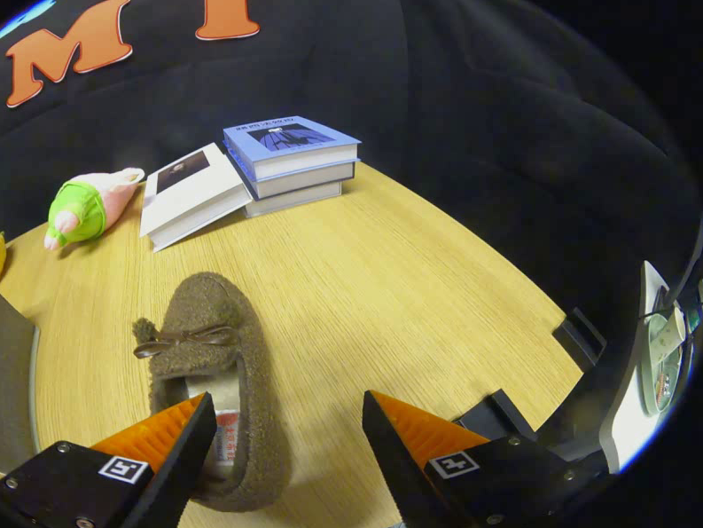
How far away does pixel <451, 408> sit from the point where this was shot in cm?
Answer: 20.1
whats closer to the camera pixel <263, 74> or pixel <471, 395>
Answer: pixel <471, 395>
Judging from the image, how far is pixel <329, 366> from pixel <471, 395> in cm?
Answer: 12.9
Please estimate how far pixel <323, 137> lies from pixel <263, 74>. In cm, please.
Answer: 39.5
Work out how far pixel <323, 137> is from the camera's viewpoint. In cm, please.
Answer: 41.4
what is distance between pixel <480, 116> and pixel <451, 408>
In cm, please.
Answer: 85.6
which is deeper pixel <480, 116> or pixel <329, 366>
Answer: pixel <480, 116>
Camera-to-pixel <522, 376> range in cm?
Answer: 22.5
